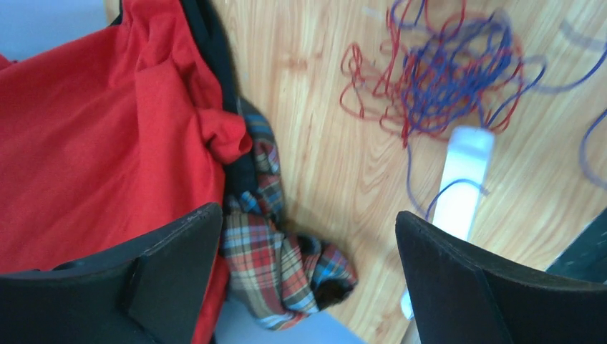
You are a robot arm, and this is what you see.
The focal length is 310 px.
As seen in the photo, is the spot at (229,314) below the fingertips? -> Yes.
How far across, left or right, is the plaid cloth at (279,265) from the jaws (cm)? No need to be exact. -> Left by 3 centimetres.
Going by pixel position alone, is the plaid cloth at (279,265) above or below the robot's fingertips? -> Below.
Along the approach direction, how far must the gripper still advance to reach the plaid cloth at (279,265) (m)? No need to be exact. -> Around 0.06 metres.
